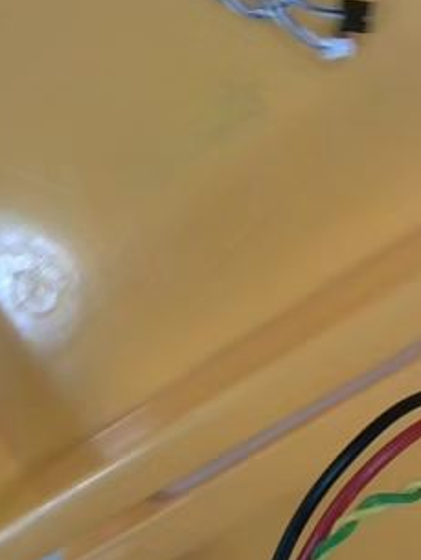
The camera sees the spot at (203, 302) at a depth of 10.2 inches.
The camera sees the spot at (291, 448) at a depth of 7.5 inches.
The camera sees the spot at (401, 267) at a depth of 8.0 inches.
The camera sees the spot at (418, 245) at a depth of 8.7 inches.
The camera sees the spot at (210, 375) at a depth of 9.3 inches.
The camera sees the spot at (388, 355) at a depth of 7.2 inches.
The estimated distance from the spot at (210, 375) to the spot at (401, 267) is 2.8 inches.
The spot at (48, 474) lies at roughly 10.0 inches from the camera.
